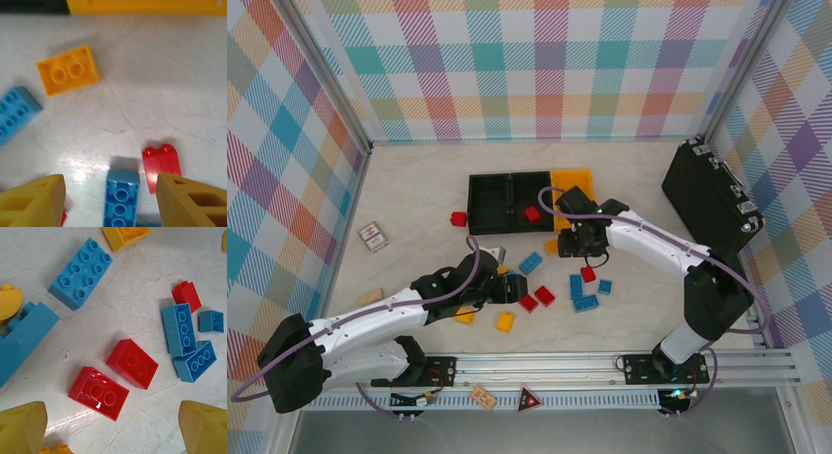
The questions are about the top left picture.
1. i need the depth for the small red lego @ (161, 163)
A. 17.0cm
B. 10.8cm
A.
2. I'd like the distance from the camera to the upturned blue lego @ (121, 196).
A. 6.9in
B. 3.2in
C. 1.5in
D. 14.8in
A.
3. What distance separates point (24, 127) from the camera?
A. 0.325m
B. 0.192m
B.
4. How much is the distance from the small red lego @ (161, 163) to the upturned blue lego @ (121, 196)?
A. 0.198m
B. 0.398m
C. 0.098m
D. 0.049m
D.
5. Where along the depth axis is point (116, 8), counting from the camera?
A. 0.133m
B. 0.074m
A.
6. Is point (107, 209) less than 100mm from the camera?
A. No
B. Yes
A.
